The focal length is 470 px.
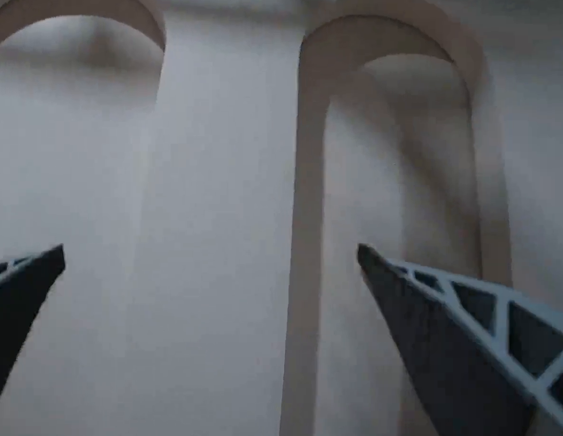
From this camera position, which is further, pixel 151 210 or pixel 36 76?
pixel 36 76

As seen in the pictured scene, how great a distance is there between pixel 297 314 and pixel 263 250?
0.315m

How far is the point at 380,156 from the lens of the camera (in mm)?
1881

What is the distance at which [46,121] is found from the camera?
162.1 centimetres

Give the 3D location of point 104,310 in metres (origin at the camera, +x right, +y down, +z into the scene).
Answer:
(-0.595, 0.333, 1.579)

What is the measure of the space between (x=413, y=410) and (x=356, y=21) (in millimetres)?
1549

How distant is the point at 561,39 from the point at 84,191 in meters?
2.097

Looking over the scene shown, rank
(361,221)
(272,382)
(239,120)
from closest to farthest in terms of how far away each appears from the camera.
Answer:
(272,382) → (239,120) → (361,221)

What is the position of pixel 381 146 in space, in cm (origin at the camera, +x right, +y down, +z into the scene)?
(40.6, -27.3, 188.8)

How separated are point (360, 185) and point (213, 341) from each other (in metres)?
0.810

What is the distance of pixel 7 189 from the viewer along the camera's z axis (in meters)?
1.561

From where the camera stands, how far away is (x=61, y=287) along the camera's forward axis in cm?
156.0

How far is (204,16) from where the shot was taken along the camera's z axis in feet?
5.302

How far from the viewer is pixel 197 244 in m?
1.491

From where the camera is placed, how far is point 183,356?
143.5cm

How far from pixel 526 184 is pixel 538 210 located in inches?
4.07

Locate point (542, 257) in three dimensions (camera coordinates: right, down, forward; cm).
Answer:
(94.2, 15.7, 173.9)

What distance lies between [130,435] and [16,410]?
0.444 metres

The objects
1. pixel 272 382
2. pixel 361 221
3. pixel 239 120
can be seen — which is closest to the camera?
pixel 272 382

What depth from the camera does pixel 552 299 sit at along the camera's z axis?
172.3 centimetres

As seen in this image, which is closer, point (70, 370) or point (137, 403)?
point (137, 403)

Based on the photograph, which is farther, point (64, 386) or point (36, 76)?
point (36, 76)

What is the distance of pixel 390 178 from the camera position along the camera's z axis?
1873mm
